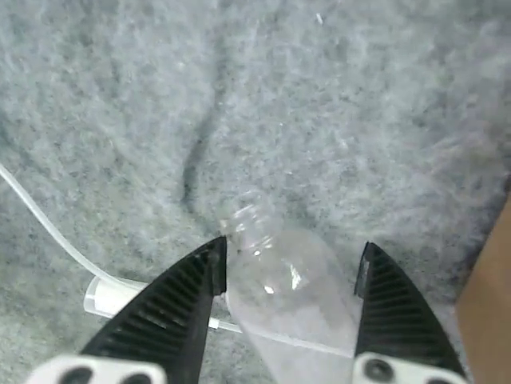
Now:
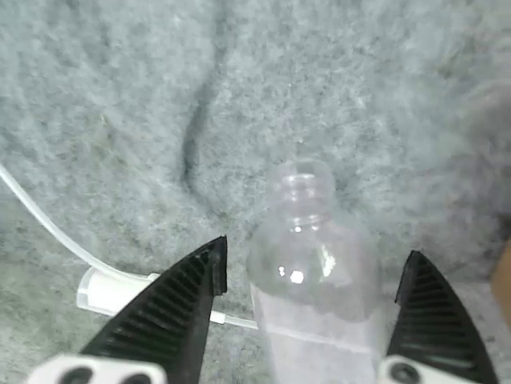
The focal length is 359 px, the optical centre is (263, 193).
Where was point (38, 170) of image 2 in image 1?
[51, 185]
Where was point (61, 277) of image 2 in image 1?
[68, 280]
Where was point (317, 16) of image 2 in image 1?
[307, 68]
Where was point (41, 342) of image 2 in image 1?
[46, 337]
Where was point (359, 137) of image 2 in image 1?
[342, 173]
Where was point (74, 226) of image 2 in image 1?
[82, 236]
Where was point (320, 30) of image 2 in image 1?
[309, 80]
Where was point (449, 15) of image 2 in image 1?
[423, 74]
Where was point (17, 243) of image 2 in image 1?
[28, 248]
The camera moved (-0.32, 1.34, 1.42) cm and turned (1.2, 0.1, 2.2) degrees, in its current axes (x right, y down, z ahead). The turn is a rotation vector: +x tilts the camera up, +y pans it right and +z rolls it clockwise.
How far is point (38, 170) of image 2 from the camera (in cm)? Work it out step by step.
In image 1: (51, 185)
Lens distortion: small
Corrected for the turn = (51, 185) rotated by (-1.2, -0.1, -2.2) degrees = (50, 201)
Disparity in y = 201 - 170 = 31 px
Pixels from centre = 201 - 193 = 8 px
Depth = (focal length * move down - pixels from centre * move ahead) / disparity = (359 * 1.34 - 8 * 1.42) / 31 = (481.06 - 11.36) / 31 = 469.7 / 31 = 15.2 cm
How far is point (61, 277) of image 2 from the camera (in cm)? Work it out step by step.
In image 1: (68, 280)
Lens distortion: small
Corrected for the turn = (68, 280) rotated by (-1.2, -0.1, -2.2) degrees = (70, 296)
Disparity in y = 296 - 277 = 19 px
Pixels from centre = 296 - 193 = 103 px
Depth = (focal length * move down - pixels from centre * move ahead) / disparity = (359 * 1.34 - 103 * 1.42) / 19 = (481.06 - 146.26) / 19 = 334.8 / 19 = 17.6 cm
